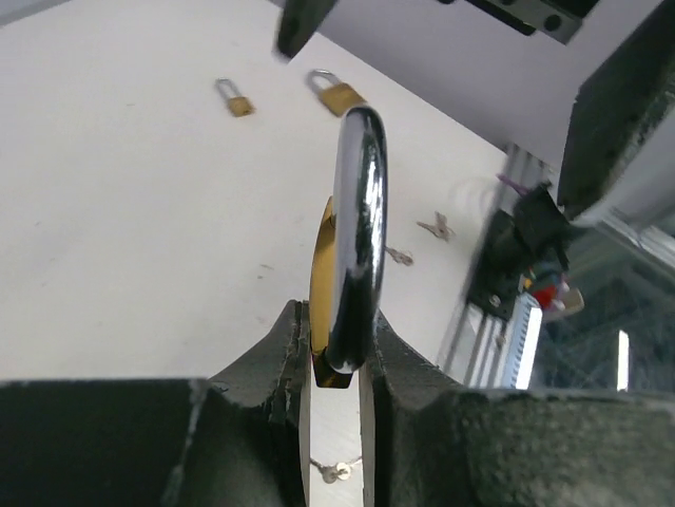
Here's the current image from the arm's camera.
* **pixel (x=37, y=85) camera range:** 50.8 centimetres
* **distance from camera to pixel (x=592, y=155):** 11.9 centimetres
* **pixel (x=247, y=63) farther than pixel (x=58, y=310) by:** 27.0 centimetres
